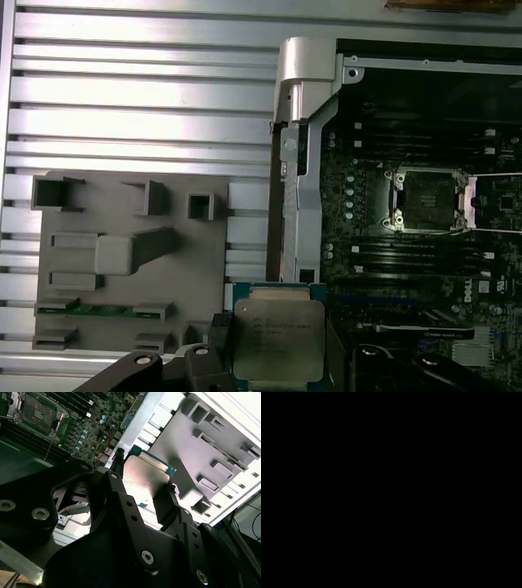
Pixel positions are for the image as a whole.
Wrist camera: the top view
In three-dimensional space, how far apart are the fixture plate at (131, 254) and the cpu at (277, 338)? In mm, please.
141 mm.
Which is at a greater distance from the camera, the spot at (465, 115) or the cpu at (277, 338)?
The spot at (465, 115).
how far away is the spot at (421, 78) from the spot at (92, 292)
In mm, please.
399 mm.
How far apart are the spot at (88, 289) and the spot at (318, 164) in real space, point to point? In mm, please.
299 mm.
closer to camera: the spot at (318, 164) or the spot at (88, 289)?
The spot at (318, 164).
Looking at this photo, what's the depth of the fixture plate at (131, 254)? In mm, please.
242 mm.
Find the distance between the spot at (421, 78) and the camera. In mm, please.
238 mm.
What distance separates the spot at (66, 313) from the spot at (191, 255)? In mm, please.
150 mm.
